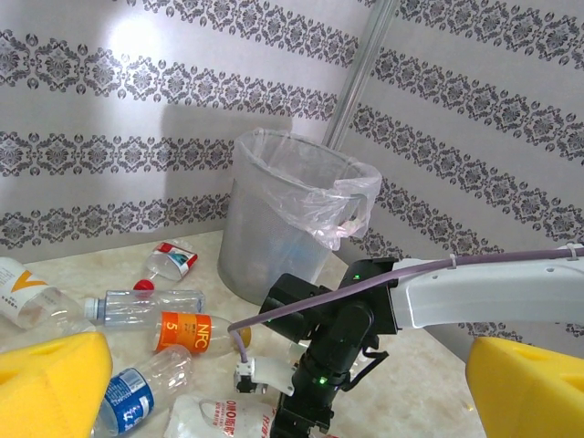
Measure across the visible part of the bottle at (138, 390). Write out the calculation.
True size ≈ 6.0 cm
Edge pixels: (126, 370), (152, 412)
Size in pixels = √((152 - 126)² + (412 - 370)²) = 49 px
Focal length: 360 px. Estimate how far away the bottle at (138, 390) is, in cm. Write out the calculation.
Depth = focal length × true size / size in pixels = 360 × 6.0 / 49 = 44.1 cm
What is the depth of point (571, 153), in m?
0.620
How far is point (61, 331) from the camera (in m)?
0.493
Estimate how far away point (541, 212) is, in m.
0.663
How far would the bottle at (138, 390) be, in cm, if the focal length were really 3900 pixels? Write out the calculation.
Depth = focal length × true size / size in pixels = 3900 × 6.0 / 49 = 477.6 cm
